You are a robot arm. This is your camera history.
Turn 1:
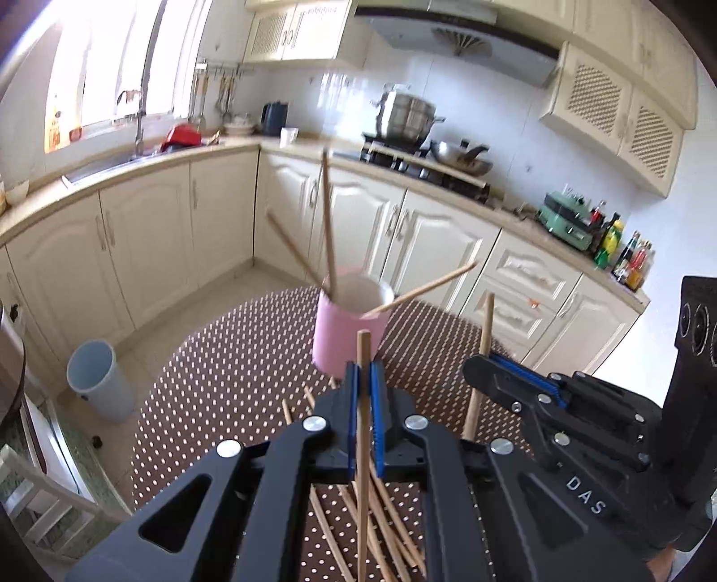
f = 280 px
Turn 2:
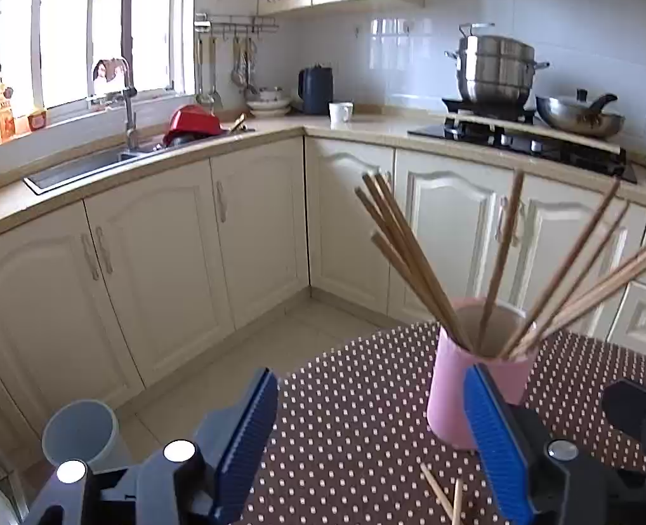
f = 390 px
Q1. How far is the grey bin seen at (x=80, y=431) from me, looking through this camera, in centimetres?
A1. 89.9 centimeters

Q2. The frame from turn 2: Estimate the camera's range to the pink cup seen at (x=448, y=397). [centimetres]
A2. 29.3 centimeters

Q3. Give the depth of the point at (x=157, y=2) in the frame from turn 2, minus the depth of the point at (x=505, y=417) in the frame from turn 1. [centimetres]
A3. 108.3 centimeters

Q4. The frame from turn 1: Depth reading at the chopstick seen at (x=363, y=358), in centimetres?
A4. 12.2 centimeters

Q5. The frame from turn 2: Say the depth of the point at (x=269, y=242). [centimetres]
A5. 151.2 centimeters

